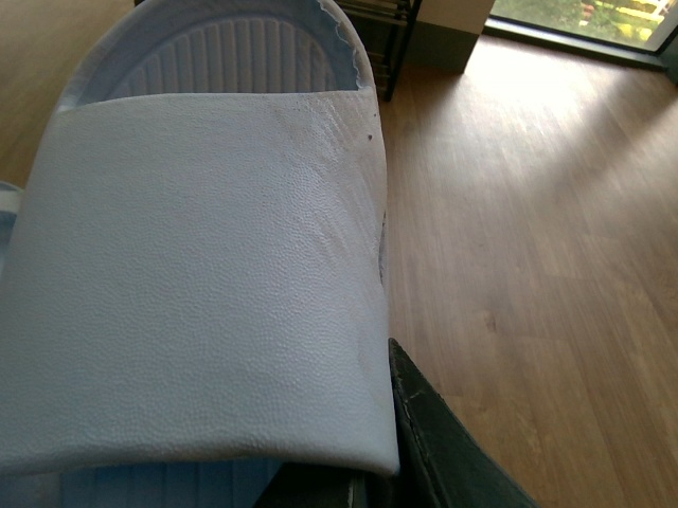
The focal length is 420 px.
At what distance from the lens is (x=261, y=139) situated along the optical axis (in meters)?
0.076

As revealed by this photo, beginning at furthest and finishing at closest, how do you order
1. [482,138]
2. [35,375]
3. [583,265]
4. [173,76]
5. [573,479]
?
1. [482,138]
2. [583,265]
3. [573,479]
4. [173,76]
5. [35,375]

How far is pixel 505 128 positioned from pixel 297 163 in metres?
1.168

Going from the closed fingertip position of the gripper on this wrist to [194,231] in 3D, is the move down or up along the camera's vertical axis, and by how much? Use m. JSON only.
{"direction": "up", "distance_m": 0.027}

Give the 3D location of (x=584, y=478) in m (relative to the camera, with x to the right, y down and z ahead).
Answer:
(0.332, 0.299, 0.567)

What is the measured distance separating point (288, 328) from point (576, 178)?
1156 millimetres

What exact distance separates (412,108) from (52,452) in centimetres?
110.3

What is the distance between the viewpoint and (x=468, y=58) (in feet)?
4.123

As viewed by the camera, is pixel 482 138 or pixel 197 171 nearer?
pixel 197 171

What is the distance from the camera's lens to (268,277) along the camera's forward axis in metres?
0.065

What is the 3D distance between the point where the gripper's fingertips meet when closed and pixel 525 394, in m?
0.622

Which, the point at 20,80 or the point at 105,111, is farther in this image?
the point at 20,80

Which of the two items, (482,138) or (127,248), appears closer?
(127,248)

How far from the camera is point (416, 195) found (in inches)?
33.36

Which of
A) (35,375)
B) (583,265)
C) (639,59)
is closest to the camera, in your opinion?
(35,375)

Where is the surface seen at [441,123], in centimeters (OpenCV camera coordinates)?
(25.3, -33.7, 104.4)

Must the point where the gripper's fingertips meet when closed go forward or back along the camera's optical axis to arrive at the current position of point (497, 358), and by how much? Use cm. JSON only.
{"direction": "forward", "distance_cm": 55.6}

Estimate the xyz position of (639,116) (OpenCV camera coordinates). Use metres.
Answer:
(0.976, -0.462, 1.358)

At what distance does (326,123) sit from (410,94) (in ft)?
3.648

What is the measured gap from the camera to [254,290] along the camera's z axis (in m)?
0.064

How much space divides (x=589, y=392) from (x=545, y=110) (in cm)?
88.8

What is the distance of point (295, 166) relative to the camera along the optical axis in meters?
0.074

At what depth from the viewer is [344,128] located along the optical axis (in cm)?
8.3

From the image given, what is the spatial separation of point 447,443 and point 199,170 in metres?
0.060

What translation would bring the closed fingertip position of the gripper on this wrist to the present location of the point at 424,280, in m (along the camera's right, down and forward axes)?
(0.136, 0.015, 0.614)

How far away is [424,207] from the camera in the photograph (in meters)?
0.827

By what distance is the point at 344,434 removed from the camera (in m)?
0.061
